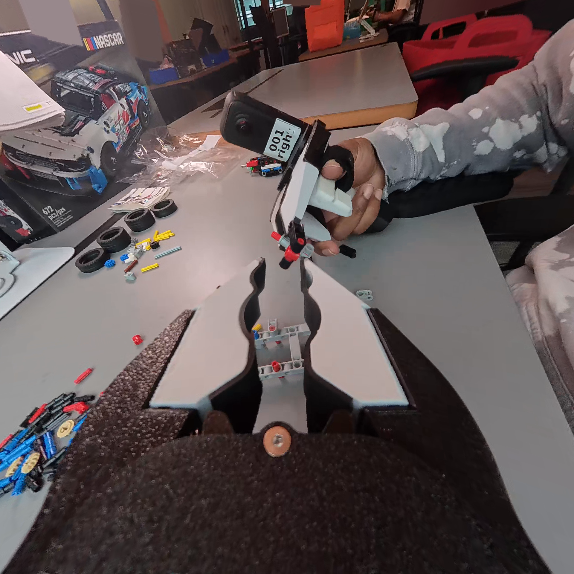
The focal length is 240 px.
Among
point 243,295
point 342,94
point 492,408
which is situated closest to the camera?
point 243,295

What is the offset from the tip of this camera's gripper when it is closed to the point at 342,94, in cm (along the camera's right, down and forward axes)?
(15.4, -52.4, 52.1)

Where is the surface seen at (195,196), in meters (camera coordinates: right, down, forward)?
(-0.181, -0.179, 0.475)

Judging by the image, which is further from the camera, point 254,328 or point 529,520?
point 254,328

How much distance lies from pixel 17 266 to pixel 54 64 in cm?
36.4

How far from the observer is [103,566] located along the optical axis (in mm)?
37

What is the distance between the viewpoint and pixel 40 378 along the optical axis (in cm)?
24.3

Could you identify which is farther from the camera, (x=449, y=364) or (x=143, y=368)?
(x=449, y=364)

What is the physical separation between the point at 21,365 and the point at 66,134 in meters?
0.44

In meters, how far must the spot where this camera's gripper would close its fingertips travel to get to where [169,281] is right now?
0.22

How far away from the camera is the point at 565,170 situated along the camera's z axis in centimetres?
53.7

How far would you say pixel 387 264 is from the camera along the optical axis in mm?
261

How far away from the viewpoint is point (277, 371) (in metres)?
0.18

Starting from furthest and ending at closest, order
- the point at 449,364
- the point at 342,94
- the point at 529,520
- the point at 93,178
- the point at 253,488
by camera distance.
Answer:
the point at 342,94 > the point at 93,178 > the point at 449,364 > the point at 529,520 > the point at 253,488

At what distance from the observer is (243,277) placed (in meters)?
0.12

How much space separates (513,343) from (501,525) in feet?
0.63

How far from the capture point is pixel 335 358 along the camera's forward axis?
0.08 m

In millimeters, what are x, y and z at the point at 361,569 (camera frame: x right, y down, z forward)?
(11, 43, 37)

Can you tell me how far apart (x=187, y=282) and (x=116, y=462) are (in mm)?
268

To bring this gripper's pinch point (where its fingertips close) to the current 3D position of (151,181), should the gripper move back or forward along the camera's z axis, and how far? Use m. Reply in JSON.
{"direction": "forward", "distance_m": 0.386}

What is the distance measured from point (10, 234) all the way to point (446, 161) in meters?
0.72

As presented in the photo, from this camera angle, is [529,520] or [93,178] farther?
[93,178]

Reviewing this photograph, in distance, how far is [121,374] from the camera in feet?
0.23

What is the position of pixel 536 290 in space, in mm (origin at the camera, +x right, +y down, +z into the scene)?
(222, 3, 214)

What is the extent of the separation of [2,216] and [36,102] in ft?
0.68

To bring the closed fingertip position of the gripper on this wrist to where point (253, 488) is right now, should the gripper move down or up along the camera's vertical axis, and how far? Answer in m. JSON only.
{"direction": "down", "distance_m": 0.052}

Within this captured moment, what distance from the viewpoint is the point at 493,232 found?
343 millimetres
